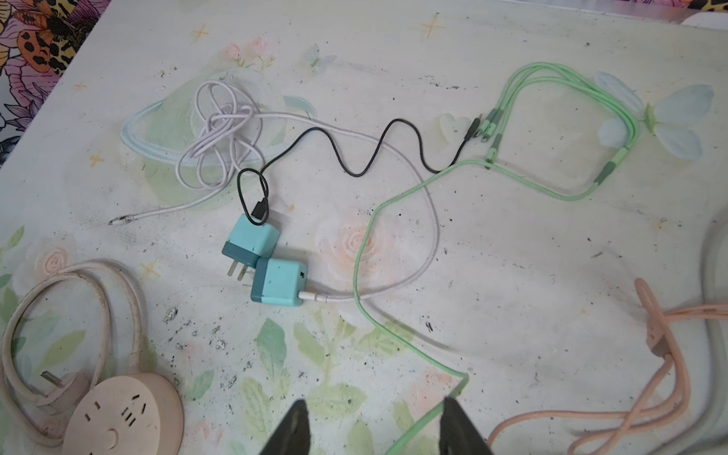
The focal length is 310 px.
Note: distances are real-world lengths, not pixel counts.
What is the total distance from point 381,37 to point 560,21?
206 millimetres

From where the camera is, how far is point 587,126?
312 millimetres

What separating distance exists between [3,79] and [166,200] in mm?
355

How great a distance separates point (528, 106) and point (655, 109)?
0.383 feet

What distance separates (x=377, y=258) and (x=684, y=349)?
10.44 inches

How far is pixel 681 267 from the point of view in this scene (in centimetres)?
25.9

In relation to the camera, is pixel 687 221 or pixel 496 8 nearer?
pixel 687 221

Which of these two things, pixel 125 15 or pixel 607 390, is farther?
pixel 125 15

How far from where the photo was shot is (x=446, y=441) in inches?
3.09

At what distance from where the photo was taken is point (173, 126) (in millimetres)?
423

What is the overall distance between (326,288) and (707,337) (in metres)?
0.327

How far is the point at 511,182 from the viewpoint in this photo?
311mm

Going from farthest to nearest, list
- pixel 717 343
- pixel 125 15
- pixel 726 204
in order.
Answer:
1. pixel 125 15
2. pixel 726 204
3. pixel 717 343

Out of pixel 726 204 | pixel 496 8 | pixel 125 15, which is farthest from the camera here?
pixel 125 15

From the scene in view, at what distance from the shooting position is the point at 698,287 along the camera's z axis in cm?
25.3

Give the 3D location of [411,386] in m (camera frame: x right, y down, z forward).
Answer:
(0.043, 0.133, 0.274)

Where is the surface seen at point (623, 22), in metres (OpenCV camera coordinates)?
(0.284, -0.210, 0.339)

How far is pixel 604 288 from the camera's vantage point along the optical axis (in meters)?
0.266

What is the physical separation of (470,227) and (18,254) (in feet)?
1.817

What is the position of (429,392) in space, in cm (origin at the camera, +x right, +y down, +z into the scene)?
(5.9, 13.6, 27.0)

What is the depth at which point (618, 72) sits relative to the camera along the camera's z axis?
32.3 centimetres

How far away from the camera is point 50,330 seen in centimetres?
36.8
